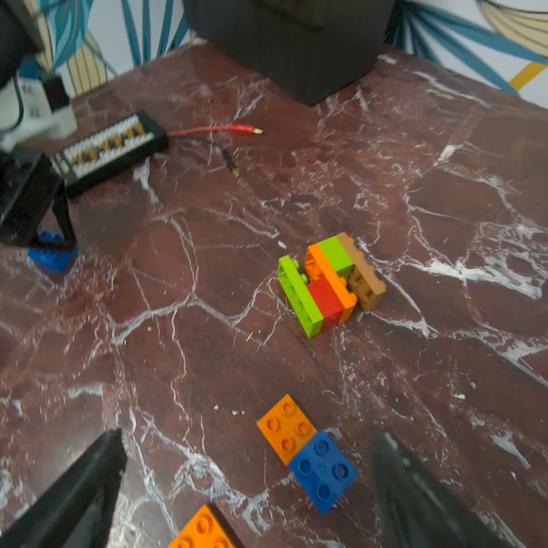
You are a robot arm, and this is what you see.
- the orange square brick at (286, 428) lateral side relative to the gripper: right
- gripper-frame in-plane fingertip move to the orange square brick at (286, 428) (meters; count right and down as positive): [0.030, 0.111]
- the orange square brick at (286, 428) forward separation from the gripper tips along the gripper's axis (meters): 0.092
